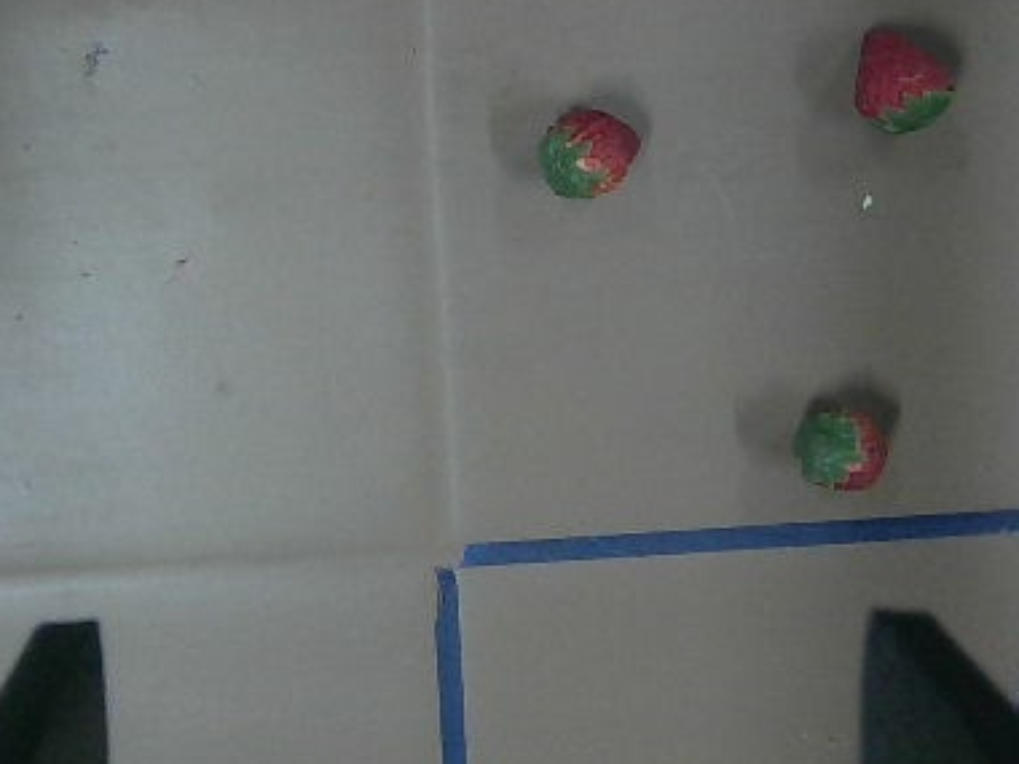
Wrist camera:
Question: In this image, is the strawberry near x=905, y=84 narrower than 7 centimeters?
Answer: yes

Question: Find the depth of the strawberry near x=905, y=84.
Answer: The depth is 42.5 centimeters.

